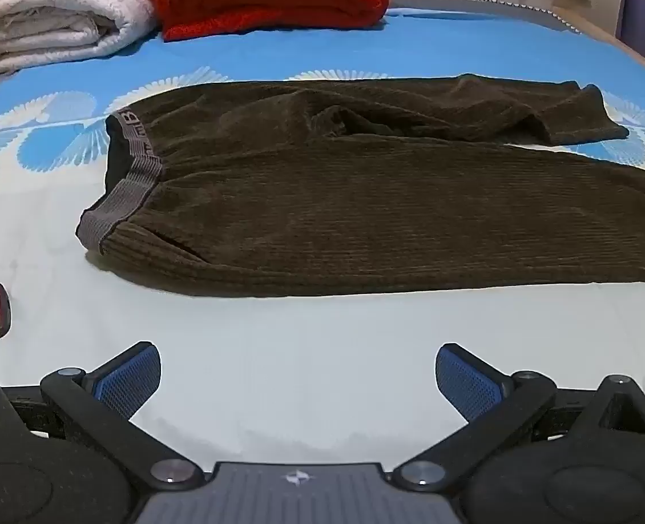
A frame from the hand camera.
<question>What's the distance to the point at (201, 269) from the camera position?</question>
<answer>36.7 cm</answer>
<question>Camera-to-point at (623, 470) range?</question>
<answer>5.2 cm</answer>
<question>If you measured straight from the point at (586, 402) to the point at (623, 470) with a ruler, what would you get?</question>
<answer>3.1 cm</answer>
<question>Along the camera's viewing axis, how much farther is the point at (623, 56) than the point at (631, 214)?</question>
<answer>49.6 cm</answer>
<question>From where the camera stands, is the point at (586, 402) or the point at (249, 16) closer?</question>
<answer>the point at (586, 402)</answer>
